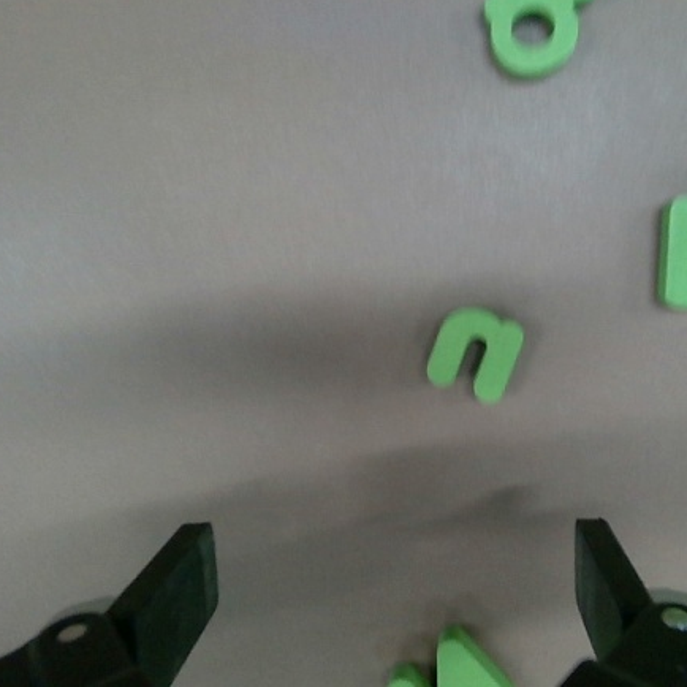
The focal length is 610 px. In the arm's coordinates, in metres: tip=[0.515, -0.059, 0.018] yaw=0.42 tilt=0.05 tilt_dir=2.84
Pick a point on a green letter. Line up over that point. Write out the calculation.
Green letter: pixel (684, 255)
Where the gripper would land: (403, 498)
Offset right in the image ≈ 0.081 m
Offset up in the image ≈ 0.073 m
Image right, in the arm's axes = (cos(yaw), sin(yaw)) = (cos(0.42), sin(0.42)) = (0.913, 0.408)
Image up, in the arm's axes = (-sin(yaw), cos(yaw)) = (-0.408, 0.913)
Move = offset right * image right + offset up * image up = 0.081 * (0.913, 0.408) + 0.073 * (-0.408, 0.913) = (0.044, 0.100) m
New position = tip + move = (0.515, -0.059) + (0.044, 0.100) = (0.559, 0.041) m
Distance to move = sqrt(0.044^2 + 0.100^2) = 0.109 m
Lined up before the move (within 0.02 m)? 0.109 >= 0.02, so no
